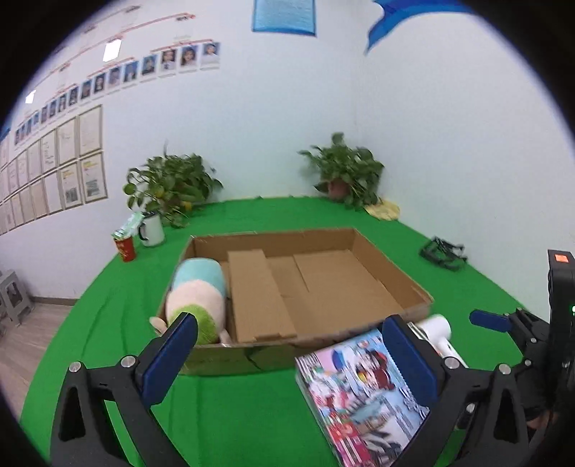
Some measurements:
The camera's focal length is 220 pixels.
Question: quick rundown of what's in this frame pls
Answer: An open cardboard box sits on a green surface with a plush toy at its left side, and a flat colourful item with green edges is in front of it near black gripper parts. Leafy plants stand along the back. The walls are white, with rows of papers and pictures on the left one.

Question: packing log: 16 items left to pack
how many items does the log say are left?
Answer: The log says 16 items are left to pack.

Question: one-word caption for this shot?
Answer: Workspace

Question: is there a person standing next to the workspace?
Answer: No, nobody's in view.

Question: how far away is the point at (196, 298) from the camera in this shot
(Unit: millimetres) Use a full sentence.
Answer: Looking through the camera, the point at (196, 298) is about 277 mm away.

